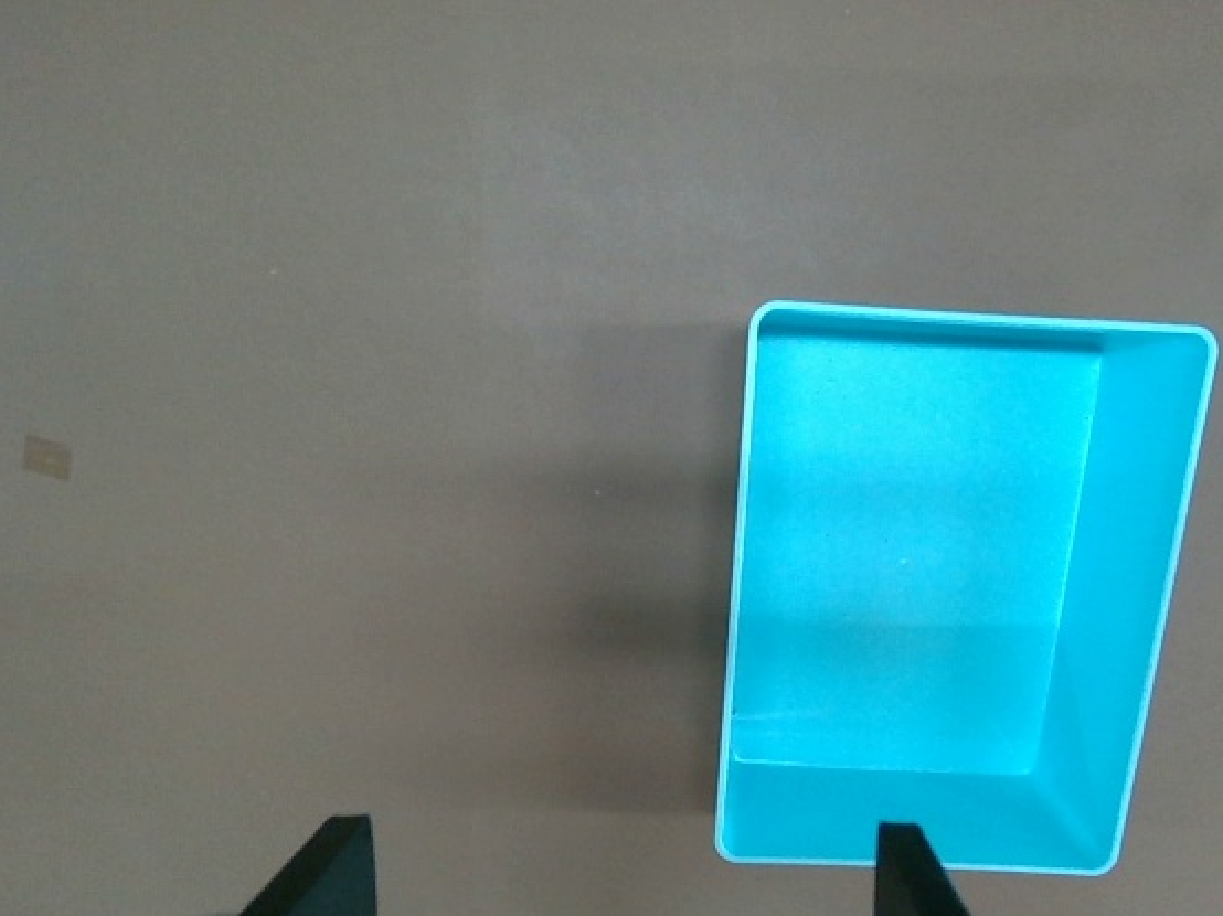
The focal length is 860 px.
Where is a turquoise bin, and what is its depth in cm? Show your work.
Position in the image: (965, 484)
Opposite edges: (734, 577), (1166, 606)
Apparent span = √((1166 − 734)² + (606 − 577)²) = 433 px
Actual span ≈ 25.2 cm
Distance = focal length × actual span / apparent span = 860 × 25.2 / 433 = 50.1 cm
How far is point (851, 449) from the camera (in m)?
0.544
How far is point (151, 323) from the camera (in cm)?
52.3
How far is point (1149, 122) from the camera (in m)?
0.500
